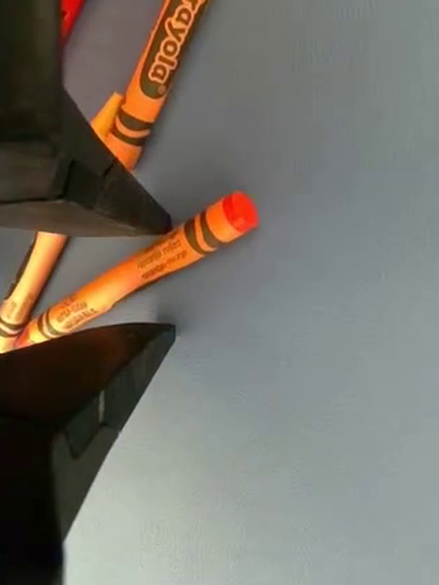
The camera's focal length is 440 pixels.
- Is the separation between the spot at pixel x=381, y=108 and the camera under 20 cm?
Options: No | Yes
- Yes
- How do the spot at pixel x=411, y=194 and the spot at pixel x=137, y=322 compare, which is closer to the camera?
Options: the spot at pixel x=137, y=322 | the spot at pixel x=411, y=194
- the spot at pixel x=411, y=194
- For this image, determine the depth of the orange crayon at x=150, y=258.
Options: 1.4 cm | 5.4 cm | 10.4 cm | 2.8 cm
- 10.4 cm
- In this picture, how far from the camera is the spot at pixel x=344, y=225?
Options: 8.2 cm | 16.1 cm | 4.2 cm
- 8.2 cm
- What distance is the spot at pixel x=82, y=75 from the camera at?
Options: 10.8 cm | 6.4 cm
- 10.8 cm
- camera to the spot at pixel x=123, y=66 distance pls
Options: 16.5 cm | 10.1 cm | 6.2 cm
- 10.1 cm
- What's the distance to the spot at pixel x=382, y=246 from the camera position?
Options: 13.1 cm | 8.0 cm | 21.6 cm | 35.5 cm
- 8.0 cm
